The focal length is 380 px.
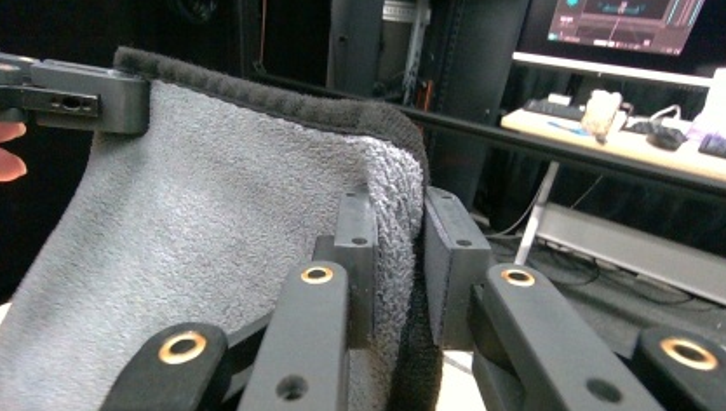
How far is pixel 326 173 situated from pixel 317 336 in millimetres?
69

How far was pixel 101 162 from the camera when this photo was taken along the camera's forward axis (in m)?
0.175

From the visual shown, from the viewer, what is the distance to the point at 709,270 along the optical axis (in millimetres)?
1188

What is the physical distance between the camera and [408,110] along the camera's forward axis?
1.030m

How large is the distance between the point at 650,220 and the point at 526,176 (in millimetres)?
515

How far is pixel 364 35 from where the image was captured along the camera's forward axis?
53.13 inches

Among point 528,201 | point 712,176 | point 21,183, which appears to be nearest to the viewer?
point 712,176

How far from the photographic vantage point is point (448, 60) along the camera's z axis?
1749mm

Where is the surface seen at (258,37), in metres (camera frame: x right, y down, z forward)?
(-0.355, -0.571, 1.282)

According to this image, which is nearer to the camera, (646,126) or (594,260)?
(646,126)

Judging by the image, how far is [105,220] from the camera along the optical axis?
16.8 cm

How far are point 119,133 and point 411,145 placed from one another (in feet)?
0.471

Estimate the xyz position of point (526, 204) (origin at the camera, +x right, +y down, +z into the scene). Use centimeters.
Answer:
(77.9, -0.4, 179.0)

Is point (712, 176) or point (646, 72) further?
point (646, 72)

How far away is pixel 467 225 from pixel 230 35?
55.27 inches

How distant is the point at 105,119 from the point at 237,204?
0.074 meters

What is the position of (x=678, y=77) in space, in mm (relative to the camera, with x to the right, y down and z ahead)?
(941, -382, 1117)

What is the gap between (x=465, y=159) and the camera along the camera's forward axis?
59.04 inches

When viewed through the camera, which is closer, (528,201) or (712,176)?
(712,176)

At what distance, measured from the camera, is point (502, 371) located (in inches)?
2.75

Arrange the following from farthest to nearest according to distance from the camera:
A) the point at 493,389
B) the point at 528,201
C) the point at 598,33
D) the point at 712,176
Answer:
1. the point at 528,201
2. the point at 598,33
3. the point at 712,176
4. the point at 493,389

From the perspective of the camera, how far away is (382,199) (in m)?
0.097

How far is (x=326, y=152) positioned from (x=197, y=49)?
133.9 centimetres
